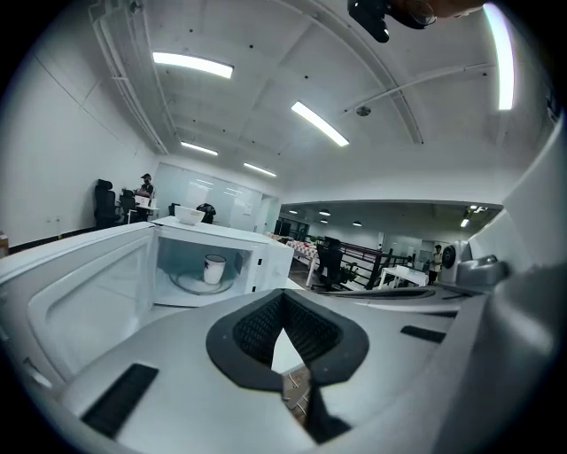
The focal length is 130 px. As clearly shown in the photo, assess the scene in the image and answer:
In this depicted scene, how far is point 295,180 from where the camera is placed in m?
5.295

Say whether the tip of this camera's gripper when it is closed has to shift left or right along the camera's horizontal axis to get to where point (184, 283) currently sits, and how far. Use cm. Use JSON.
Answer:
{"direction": "left", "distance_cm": 35.1}

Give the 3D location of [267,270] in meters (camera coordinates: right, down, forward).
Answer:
(-0.048, 0.146, 0.416)

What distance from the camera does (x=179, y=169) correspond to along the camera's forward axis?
422.9 centimetres

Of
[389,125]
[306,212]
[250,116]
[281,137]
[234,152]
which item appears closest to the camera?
[389,125]

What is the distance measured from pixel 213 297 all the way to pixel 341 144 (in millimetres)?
2766

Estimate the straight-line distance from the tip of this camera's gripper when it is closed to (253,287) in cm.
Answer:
38.2

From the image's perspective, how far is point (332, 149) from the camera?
145.90 inches

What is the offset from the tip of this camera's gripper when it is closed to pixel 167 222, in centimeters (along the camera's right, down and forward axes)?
(-34.0, -6.1, 20.7)

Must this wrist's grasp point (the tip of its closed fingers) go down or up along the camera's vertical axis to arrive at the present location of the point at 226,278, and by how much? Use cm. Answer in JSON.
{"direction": "down", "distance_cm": 17.3}

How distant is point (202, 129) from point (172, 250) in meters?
5.109

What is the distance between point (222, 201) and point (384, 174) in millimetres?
5349

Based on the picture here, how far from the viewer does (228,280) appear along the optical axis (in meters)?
0.502

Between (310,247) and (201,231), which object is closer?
(201,231)

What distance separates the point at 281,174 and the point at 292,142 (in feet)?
7.162

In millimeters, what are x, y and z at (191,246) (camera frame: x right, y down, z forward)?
(-401, 98, 521)

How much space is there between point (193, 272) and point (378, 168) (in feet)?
11.819

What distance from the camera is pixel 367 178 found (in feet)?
9.123

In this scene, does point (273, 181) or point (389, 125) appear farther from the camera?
point (273, 181)

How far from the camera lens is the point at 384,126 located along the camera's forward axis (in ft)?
6.546

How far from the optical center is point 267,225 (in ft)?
19.570

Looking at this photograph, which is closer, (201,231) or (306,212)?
(201,231)

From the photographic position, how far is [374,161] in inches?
103.42

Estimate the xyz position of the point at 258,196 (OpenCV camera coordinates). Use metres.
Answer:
(-1.073, -1.245, 5.727)

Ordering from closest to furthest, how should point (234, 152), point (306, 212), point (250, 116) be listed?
point (250, 116) → point (234, 152) → point (306, 212)

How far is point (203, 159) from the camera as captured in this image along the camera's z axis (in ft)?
15.209

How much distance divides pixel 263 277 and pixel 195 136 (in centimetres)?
595.3
